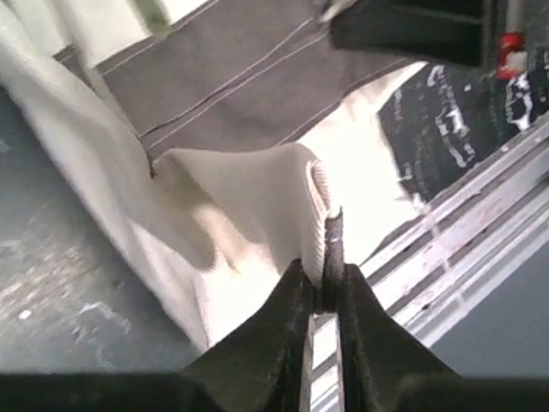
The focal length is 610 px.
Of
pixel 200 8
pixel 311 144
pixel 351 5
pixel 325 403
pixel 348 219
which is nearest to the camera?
pixel 200 8

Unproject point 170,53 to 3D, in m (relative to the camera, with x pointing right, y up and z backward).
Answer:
(-0.043, 0.064, -0.260)

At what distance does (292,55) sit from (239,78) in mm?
30

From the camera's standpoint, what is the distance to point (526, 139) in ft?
1.353

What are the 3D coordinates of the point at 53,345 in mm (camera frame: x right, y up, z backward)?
(-95, -60, -273)

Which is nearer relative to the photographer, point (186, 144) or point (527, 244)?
point (186, 144)

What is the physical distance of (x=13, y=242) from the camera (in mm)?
254

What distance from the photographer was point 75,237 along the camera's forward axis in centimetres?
26.6

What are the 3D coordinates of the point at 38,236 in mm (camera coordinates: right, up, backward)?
(-96, -12, -258)

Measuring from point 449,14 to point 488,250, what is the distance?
213 millimetres

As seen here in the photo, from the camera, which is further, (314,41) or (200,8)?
(314,41)

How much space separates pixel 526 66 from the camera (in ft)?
0.802

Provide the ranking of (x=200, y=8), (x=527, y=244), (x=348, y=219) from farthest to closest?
(x=527, y=244), (x=348, y=219), (x=200, y=8)

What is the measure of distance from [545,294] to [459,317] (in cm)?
9.8

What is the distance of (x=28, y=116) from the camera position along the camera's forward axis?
0.795 feet

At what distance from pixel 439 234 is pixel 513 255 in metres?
0.084

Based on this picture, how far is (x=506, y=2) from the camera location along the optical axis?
233 millimetres

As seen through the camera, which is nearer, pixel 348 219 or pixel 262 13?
pixel 262 13

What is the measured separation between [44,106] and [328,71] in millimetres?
135

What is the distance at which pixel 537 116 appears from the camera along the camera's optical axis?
1.353ft

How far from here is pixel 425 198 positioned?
1.224 ft

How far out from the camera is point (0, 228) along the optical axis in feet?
0.820

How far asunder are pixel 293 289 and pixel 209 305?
6.88 inches
